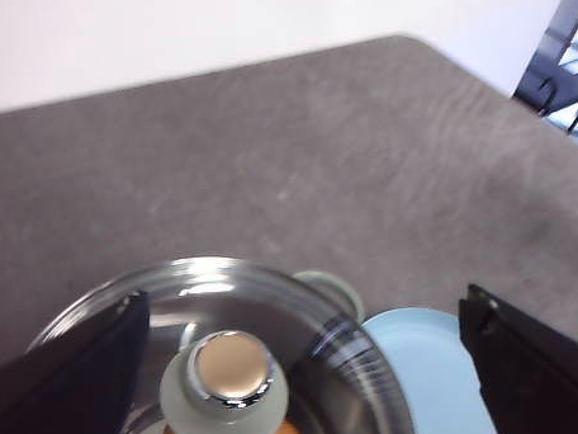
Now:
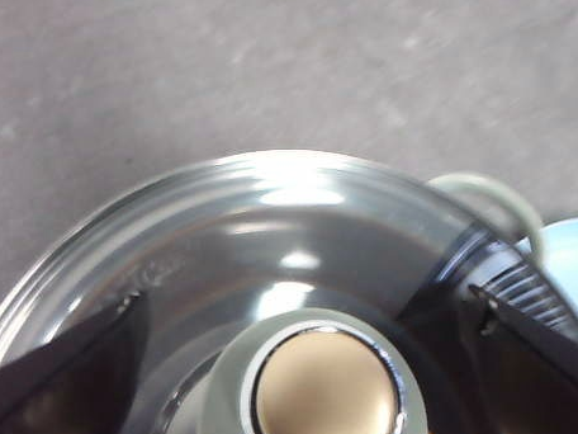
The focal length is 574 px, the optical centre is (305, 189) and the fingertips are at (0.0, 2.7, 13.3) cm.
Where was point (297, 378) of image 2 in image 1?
[217, 356]
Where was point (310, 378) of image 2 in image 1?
[223, 356]
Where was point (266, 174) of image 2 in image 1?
[186, 272]
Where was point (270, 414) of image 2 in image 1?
[204, 371]
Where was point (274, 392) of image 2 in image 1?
[205, 362]
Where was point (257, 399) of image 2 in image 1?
[197, 365]
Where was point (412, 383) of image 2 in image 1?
[279, 370]
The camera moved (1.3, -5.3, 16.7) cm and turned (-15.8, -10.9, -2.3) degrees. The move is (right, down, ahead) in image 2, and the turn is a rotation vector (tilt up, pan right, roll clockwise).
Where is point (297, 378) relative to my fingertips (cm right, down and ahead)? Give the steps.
Match in image 1: (217, 356)
Lens distortion: small
Without the rotation = (217, 356) rotated by (15.8, 10.9, 2.3) degrees = (326, 191)
Parallax in y = 191 − 378 = -187 px
Pixels from centre = 191 − 189 = 2 px
Depth = (focal length × move down − pixels from centre × move ahead) ÷ parallax = (574 × (-5.3) − 2 × 16.7) ÷ (-187) = (-3042.2 − 33.4) ÷ (-187) = -3075.6 ÷ (-187) = 16.4 cm
Right of the camera = (x − centre x) × depth ÷ focal length = (297 − 305) × 16.4 ÷ 574 = -0.2 cm
Down from the camera = (y − centre y) × depth ÷ focal length = (378 − 189) × 16.4 ÷ 574 = 5.4 cm
From the fingertips = (right, down, depth) − fingertips = (-0.2, 5.4, 16.4) − (0.0, 2.7, 13.3) = (-0.2, 2.7, 3.1) cm
If I closed now, would that point be between the fingertips? no
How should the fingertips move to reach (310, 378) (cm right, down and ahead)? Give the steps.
Match in image 1: (223, 356)
Lens distortion: small
Without the rotation = (223, 356) rotated by (15.8, 10.9, 2.3) degrees = (331, 191)
Parallax in y = 191 − 378 = -187 px
Pixels from centre = 191 − 189 = 2 px
Depth = (focal length × move down − pixels from centre × move ahead) ÷ parallax = (574 × (-5.3) − 2 × 16.7) ÷ (-187) = (-3042.2 − 33.4) ÷ (-187) = -3075.6 ÷ (-187) = 16.4 cm
Right of the camera = (x − centre x) × depth ÷ focal length = (310 − 305) × 16.4 ÷ 574 = 0.1 cm
Down from the camera = (y − centre y) × depth ÷ focal length = (378 − 189) × 16.4 ÷ 574 = 5.4 cm
From the fingertips = (right, down, depth) − fingertips = (0.1, 5.4, 16.4) − (0.0, 2.7, 13.3) = (0.1, 2.7, 3.1) cm
If I closed now, would that point be between the fingertips? no
